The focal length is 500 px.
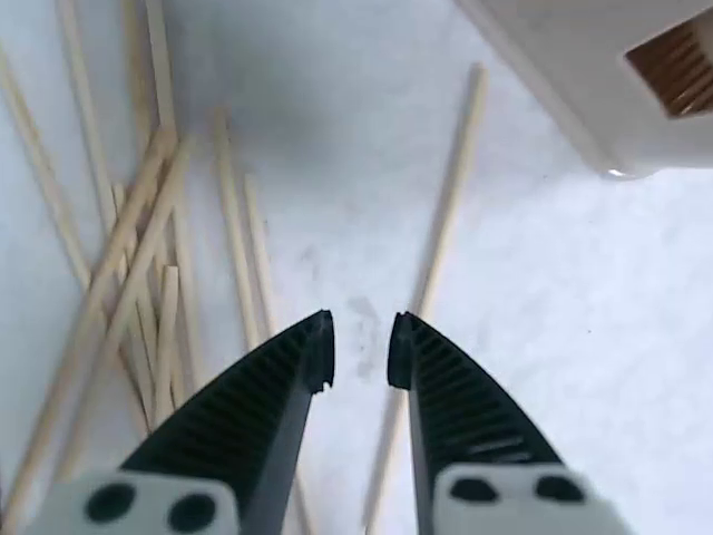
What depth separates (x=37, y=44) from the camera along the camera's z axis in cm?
19.2

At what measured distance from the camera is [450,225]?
0.654 feet

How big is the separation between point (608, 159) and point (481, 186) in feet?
0.16

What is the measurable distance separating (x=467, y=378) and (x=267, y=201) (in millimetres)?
119

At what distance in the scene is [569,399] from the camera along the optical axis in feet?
0.68

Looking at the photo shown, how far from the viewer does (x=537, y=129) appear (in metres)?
0.20

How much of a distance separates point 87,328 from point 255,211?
0.08 meters

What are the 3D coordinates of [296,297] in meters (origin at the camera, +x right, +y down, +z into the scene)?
(-0.028, 0.012, 0.202)

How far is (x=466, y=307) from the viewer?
0.20 m

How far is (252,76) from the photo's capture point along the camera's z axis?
0.19 meters

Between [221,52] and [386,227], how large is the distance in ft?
0.30

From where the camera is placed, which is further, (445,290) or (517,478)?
(445,290)

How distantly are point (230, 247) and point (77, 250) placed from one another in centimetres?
6.0

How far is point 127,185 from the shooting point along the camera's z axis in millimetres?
198

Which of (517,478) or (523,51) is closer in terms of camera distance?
(517,478)

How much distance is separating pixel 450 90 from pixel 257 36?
76 mm

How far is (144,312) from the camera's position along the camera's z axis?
0.20 meters

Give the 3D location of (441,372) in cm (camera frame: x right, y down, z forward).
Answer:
(1.7, 2.3, 11.2)

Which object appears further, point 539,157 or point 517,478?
point 539,157

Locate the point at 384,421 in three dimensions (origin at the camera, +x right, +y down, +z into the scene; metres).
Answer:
(0.008, 0.064, 0.208)

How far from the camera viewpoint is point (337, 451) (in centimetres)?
21.0
